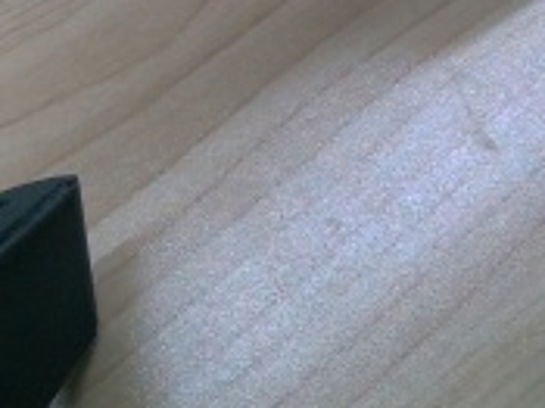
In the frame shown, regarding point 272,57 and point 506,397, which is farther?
point 272,57

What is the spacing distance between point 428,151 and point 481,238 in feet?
0.055

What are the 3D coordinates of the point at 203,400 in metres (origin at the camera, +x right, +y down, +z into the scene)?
(-0.009, 0.027, 0.098)

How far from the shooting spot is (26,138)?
11.8 centimetres

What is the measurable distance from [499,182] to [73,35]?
7.9 centimetres

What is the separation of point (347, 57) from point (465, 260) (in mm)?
41

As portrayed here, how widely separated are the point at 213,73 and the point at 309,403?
0.057m

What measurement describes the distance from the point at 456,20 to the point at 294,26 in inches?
1.15

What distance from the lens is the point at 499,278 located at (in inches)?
3.87

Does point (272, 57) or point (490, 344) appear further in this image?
point (272, 57)

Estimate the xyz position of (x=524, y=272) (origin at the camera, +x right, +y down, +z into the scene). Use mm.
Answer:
(38, 10, 98)

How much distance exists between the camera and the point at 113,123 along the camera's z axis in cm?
11.7

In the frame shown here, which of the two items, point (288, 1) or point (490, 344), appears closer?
point (490, 344)

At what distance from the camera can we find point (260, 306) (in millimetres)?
102

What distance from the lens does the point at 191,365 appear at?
100 mm

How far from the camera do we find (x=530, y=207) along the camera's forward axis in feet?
0.334

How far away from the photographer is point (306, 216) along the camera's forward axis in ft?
0.349

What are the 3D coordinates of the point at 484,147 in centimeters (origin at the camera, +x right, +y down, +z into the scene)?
(3.5, -0.9, 10.6)

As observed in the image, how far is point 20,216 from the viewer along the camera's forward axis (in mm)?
78

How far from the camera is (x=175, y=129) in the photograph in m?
0.115

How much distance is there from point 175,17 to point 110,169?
0.103 feet
